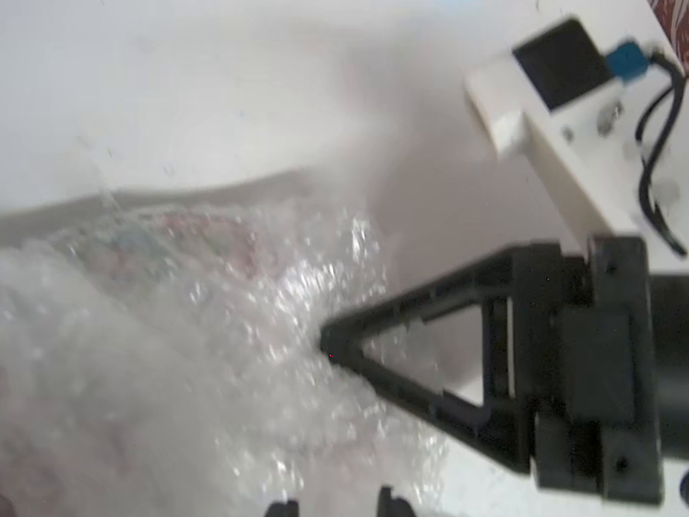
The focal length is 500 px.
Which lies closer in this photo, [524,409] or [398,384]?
[524,409]

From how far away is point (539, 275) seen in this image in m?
0.158

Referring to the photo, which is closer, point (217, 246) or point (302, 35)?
point (217, 246)

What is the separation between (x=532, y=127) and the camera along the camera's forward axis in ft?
0.597

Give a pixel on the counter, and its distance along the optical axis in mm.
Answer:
(13, 34), 184 mm

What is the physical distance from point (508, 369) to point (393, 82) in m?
0.173

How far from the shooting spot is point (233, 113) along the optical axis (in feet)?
0.726

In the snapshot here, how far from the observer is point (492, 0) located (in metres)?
0.363

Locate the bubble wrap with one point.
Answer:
[121,390]

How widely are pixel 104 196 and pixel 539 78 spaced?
0.543ft

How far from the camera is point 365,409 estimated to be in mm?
205

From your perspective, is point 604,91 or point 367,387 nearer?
point 604,91

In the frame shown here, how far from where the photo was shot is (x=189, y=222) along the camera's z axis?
19.2 cm

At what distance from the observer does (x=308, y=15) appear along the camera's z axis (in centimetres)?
26.3

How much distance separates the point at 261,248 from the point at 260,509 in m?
0.089

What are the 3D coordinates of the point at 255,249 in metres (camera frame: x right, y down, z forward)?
(-0.036, -0.004, 0.200)

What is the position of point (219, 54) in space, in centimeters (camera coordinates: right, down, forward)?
(-5.8, -8.9, 22.7)

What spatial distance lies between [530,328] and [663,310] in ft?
0.135

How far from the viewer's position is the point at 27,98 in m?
0.179
